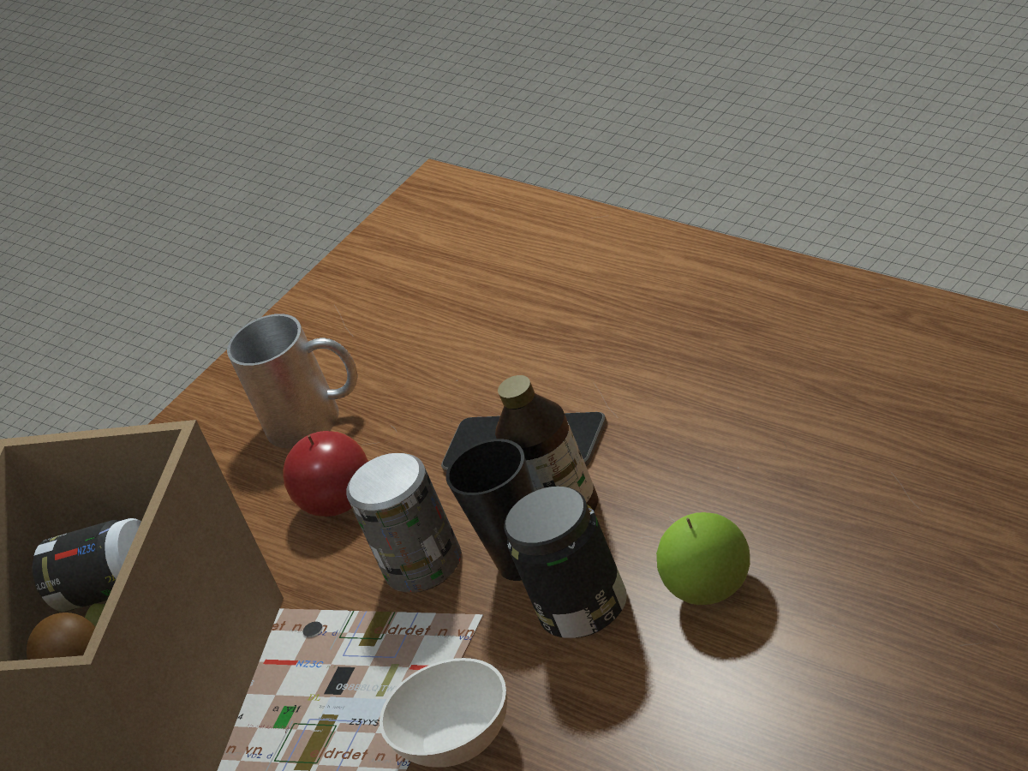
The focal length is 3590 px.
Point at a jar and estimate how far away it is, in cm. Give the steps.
Position in the image: (564, 562)
Edge pixels: (534, 492), (594, 632)
Size in pixels = sqrt((594 - 534)**2 + (632 - 492)**2) = 152 px
Physical size ~ 13.2 cm
Depth = focal length * physical size / size in pixels = 3590 * 13.2 / 152 = 311.8 cm
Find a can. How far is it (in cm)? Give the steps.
Position in the image: (403, 522)
Edge pixels: (375, 458), (432, 587)
Size in pixels = sqrt((432 - 375)**2 + (587 - 458)**2) = 141 px
Physical size ~ 12.6 cm
Depth = focal length * physical size / size in pixels = 3590 * 12.6 / 141 = 320.8 cm
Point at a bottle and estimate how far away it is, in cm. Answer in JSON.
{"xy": [543, 439], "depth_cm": 316.7}
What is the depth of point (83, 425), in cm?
503.6
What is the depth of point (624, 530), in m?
3.201
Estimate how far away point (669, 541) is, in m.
3.060
